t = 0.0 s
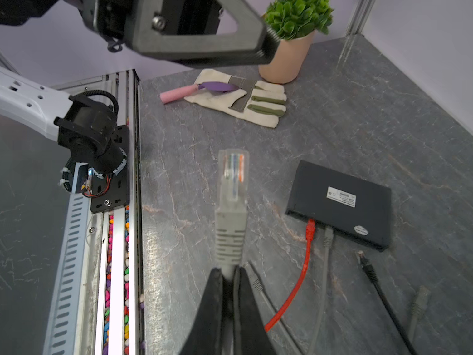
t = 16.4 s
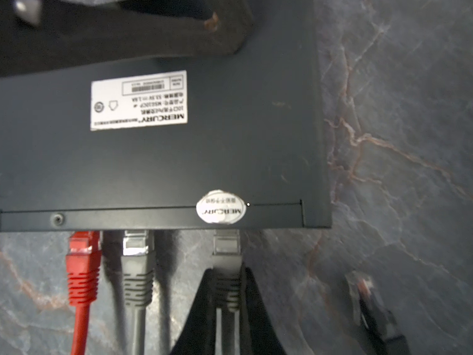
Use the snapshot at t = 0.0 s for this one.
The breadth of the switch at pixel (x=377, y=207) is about 11cm.
